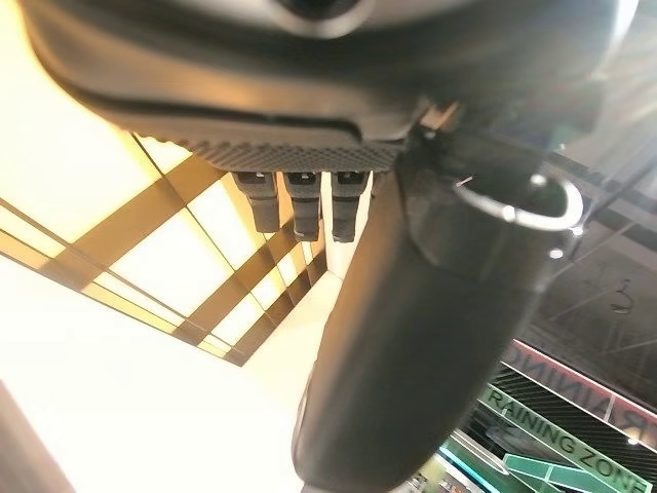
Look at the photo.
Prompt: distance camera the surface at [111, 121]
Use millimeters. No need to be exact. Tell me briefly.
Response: The camera is 55 millimeters from the surface at [111, 121].

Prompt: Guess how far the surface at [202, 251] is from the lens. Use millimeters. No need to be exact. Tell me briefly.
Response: That's 992 millimeters.

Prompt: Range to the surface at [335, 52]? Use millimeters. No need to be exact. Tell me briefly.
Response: 43 millimeters or so.

